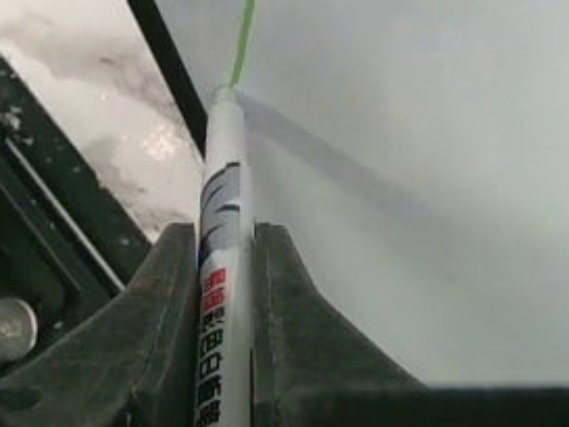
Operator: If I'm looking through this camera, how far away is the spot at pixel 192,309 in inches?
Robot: 4.2
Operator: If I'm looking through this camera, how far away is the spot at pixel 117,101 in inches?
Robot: 15.1
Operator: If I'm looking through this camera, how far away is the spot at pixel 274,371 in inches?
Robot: 3.3
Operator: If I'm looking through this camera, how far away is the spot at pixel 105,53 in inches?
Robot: 15.2
